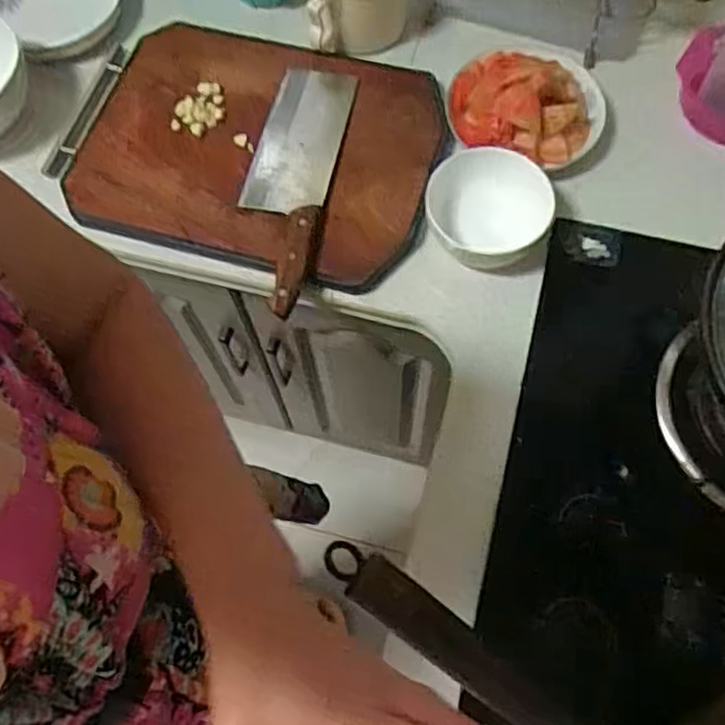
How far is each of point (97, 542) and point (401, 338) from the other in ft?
1.851

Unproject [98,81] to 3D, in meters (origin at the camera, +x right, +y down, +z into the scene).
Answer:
(-0.323, -0.343, 0.856)

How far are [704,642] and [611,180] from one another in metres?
0.482

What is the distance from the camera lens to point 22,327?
290 mm

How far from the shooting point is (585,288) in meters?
0.752

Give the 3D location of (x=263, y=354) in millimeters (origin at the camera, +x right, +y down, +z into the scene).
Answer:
(-142, -11, 1001)

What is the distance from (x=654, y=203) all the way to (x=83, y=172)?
0.633 m

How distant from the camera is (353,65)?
810 mm

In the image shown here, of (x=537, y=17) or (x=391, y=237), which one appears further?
(x=537, y=17)

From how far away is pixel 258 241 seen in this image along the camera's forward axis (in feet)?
2.454

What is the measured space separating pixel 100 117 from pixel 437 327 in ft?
1.600

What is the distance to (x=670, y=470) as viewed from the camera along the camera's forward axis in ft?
2.139

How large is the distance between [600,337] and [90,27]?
730 millimetres

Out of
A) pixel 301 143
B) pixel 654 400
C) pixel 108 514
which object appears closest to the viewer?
pixel 108 514

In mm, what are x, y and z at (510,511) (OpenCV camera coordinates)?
(140, 141, 661)

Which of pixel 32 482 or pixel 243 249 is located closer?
pixel 32 482

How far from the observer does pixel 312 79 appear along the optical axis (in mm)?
824

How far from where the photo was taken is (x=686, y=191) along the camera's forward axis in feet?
2.495

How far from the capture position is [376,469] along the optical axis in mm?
1481

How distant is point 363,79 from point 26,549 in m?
0.718

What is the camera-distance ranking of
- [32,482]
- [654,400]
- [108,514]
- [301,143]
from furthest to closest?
[301,143] → [654,400] → [108,514] → [32,482]

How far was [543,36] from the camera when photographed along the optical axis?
854 mm

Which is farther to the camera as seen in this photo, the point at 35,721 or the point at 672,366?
the point at 672,366
